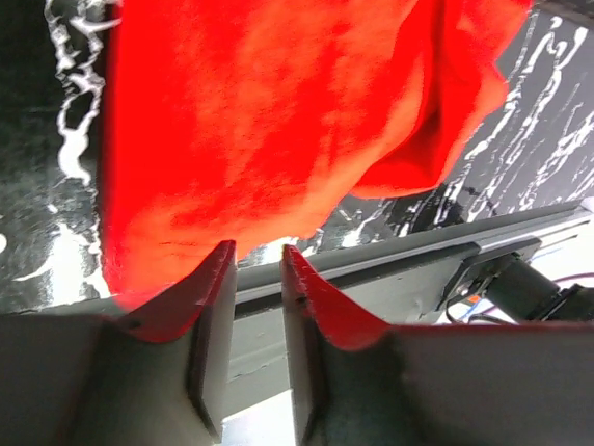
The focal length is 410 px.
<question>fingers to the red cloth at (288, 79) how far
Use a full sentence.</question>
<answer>The distance separating the red cloth at (288, 79) from the fingertips is 7.2 centimeters.</answer>
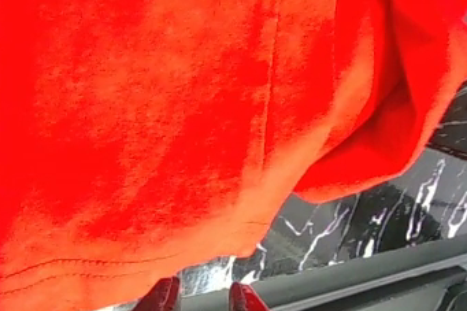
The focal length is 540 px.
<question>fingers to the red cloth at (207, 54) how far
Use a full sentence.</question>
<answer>The distance separating the red cloth at (207, 54) from the fingertips is 8.2 centimeters.</answer>
